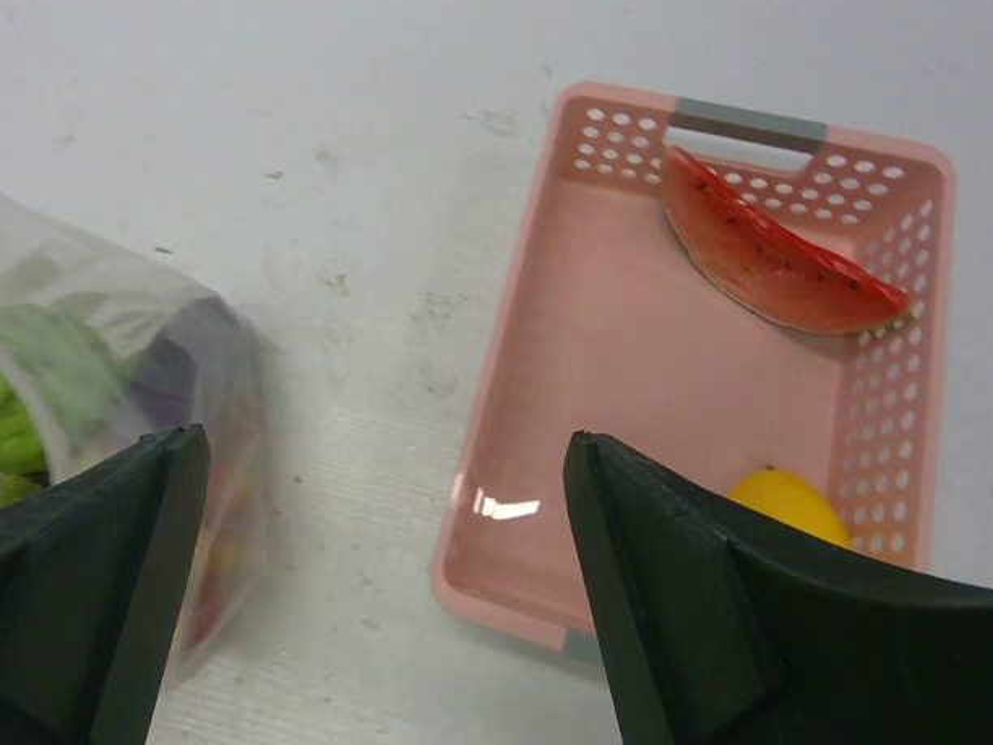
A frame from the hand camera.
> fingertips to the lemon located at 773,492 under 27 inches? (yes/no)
Yes.
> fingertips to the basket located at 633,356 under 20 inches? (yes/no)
Yes.
